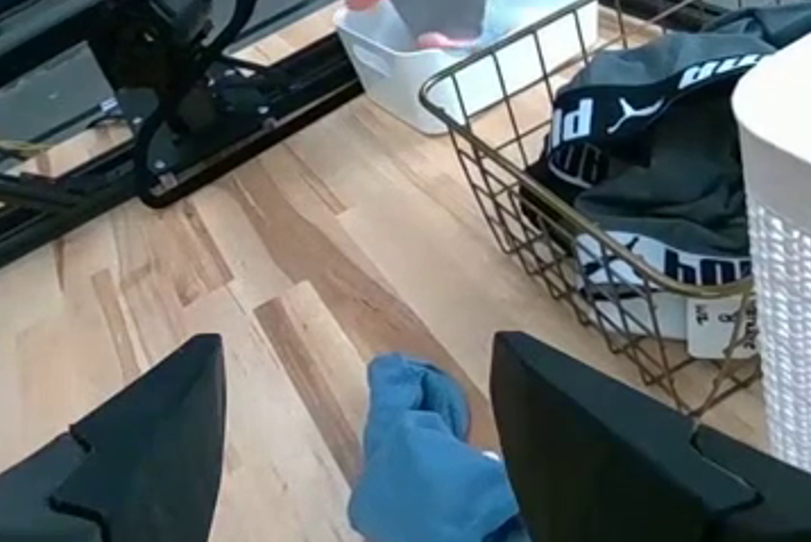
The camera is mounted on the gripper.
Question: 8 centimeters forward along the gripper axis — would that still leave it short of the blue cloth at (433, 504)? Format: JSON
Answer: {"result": true}

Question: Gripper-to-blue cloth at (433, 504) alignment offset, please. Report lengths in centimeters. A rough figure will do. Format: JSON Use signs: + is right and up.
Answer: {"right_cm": 5, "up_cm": -17}

